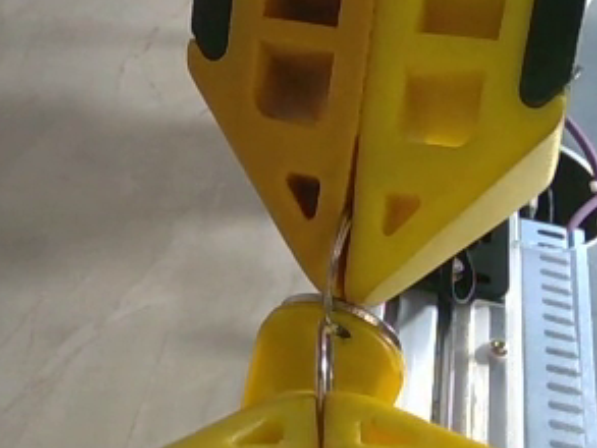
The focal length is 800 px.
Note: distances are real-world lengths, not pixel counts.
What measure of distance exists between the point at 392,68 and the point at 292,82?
1.6cm

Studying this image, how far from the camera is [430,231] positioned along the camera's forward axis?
10.2 cm

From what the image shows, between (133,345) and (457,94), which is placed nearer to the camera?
(457,94)

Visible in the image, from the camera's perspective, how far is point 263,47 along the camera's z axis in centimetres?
10.5

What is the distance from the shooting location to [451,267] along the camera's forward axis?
460 mm

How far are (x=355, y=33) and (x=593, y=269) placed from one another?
43.4 centimetres

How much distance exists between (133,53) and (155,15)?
0.048m

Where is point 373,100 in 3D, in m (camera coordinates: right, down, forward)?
(0.010, -0.016, 0.101)

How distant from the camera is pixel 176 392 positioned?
406mm

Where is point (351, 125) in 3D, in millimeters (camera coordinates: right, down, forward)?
(7, -13, 102)

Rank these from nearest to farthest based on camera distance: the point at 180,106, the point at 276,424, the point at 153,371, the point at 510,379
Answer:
the point at 276,424
the point at 153,371
the point at 510,379
the point at 180,106

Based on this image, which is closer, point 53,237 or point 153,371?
point 153,371

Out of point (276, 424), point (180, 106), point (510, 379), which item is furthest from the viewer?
point (180, 106)

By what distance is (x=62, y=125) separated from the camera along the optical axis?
0.506 metres

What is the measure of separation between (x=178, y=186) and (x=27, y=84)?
13.1 centimetres

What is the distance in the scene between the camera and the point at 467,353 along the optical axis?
444 mm

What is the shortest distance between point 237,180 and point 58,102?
0.130m

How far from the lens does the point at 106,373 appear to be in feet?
1.335

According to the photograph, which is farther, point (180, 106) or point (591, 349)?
point (180, 106)

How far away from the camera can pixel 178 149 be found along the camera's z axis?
0.506m

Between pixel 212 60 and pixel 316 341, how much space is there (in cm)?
4.0

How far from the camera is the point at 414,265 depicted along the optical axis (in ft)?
0.347

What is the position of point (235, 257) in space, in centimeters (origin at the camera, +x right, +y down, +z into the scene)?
(-3.6, 1.8, 46.1)
